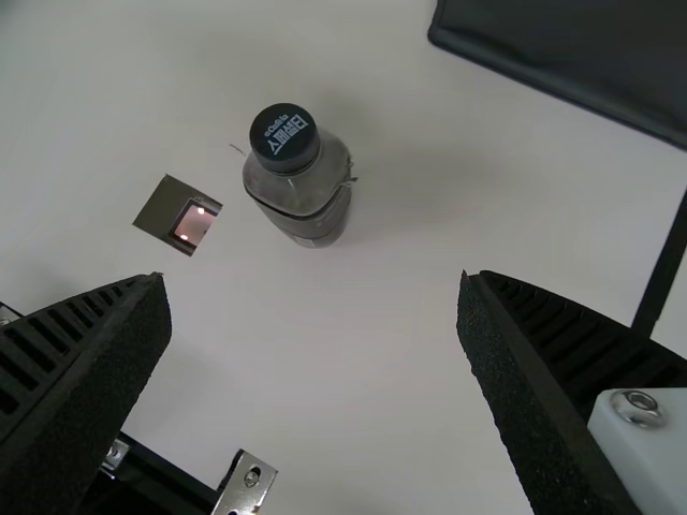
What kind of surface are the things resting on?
They are on a plain, smooth, pale surface.
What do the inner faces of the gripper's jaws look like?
They are dark with a rough, speckled, foam-like texture.
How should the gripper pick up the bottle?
Close the jaws gently around the sides of its body, keeping it upright and not squeezing too hard.
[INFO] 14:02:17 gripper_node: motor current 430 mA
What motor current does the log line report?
430 mA
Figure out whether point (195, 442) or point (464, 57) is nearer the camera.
point (195, 442)
